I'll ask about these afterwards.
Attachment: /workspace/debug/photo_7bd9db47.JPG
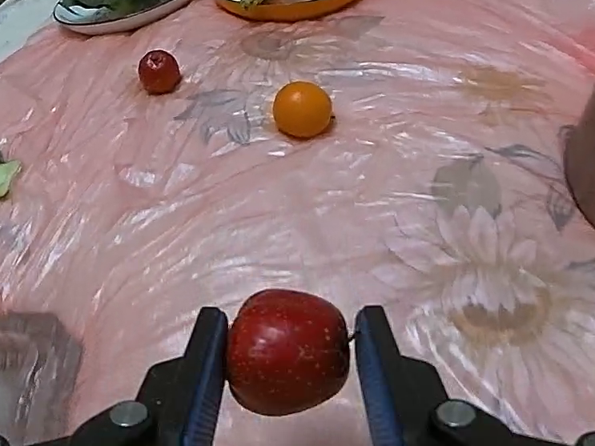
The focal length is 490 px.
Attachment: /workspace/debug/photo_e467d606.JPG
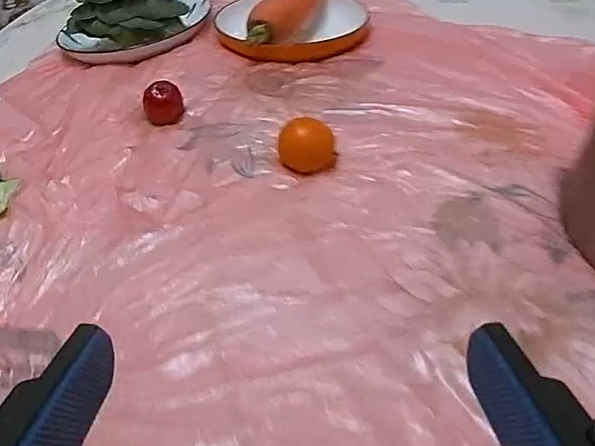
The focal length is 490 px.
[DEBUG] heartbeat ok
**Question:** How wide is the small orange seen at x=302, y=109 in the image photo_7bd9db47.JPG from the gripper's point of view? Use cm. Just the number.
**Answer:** 4.2

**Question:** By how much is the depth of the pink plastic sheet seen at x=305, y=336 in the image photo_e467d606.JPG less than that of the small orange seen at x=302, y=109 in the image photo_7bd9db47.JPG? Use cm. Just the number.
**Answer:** 9.4

